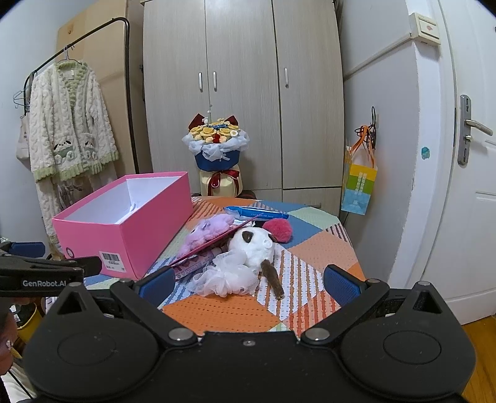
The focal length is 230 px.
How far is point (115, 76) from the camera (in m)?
1.033
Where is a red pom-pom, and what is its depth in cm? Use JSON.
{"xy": [279, 229], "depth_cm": 43.8}
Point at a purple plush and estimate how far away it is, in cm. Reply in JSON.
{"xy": [208, 231], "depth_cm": 39.5}
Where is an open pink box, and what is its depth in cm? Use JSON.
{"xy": [130, 226], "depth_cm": 32.9}
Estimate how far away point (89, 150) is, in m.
1.001
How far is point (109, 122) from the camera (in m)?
1.074
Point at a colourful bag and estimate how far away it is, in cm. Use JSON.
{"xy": [360, 186], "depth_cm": 77.2}
